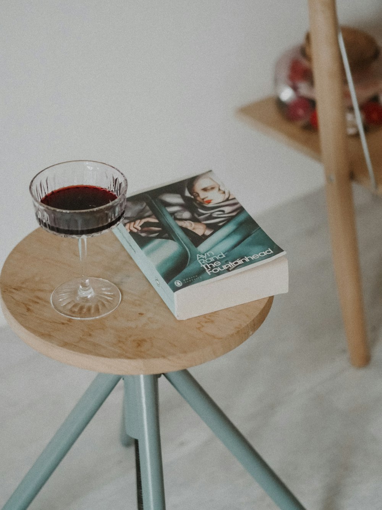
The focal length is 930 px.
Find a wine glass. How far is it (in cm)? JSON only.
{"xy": [81, 220], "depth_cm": 93.5}
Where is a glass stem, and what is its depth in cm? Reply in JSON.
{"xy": [84, 279], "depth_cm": 100.0}
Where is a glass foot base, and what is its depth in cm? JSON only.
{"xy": [86, 300], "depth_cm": 99.4}
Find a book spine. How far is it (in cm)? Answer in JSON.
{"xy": [146, 266], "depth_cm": 100.1}
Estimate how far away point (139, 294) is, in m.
1.006
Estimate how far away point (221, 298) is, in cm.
97.1
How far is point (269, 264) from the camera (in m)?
0.971
